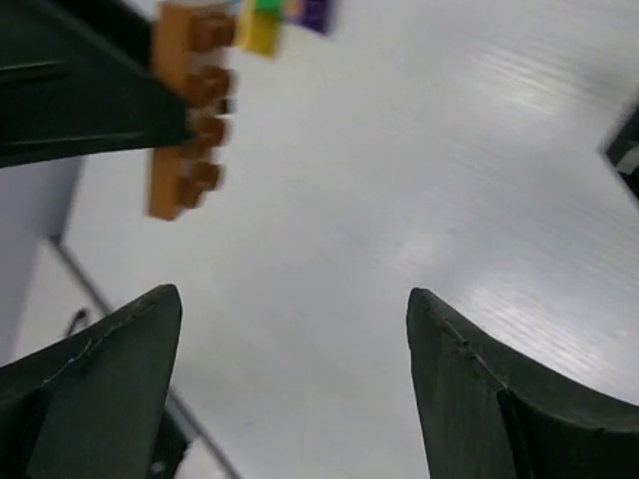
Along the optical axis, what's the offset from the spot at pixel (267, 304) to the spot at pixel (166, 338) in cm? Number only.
-33.2
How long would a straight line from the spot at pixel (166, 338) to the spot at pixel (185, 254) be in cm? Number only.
42.4
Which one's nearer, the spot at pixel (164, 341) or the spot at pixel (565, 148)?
spot at pixel (164, 341)
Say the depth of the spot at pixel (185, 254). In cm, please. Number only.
55.0
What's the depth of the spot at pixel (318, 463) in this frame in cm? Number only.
42.7
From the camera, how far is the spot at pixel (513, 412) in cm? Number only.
7.1
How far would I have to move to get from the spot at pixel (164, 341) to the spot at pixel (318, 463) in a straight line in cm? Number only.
32.7
